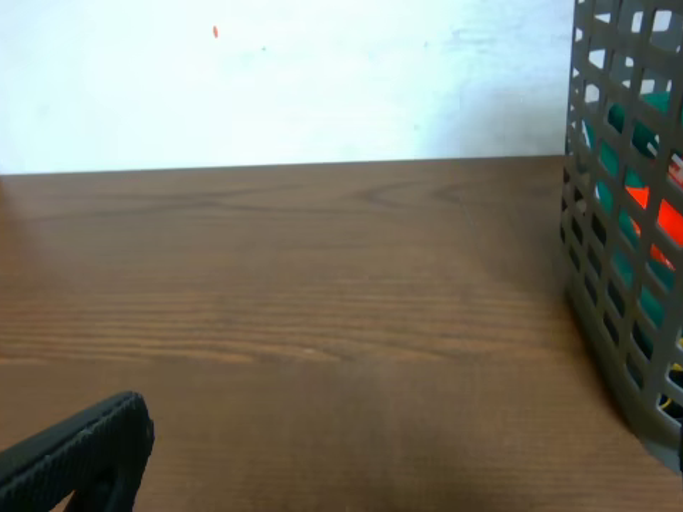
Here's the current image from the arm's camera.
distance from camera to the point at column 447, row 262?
approx. 41.5 centimetres

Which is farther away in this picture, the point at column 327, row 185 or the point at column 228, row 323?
the point at column 327, row 185

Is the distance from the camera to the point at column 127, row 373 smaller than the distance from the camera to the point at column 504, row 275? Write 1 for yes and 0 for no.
1

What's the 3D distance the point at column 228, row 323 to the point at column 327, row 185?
approx. 25.1 centimetres

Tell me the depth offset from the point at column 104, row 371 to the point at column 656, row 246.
approx. -14.1 centimetres

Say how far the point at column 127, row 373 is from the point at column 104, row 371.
approx. 1.8 centimetres

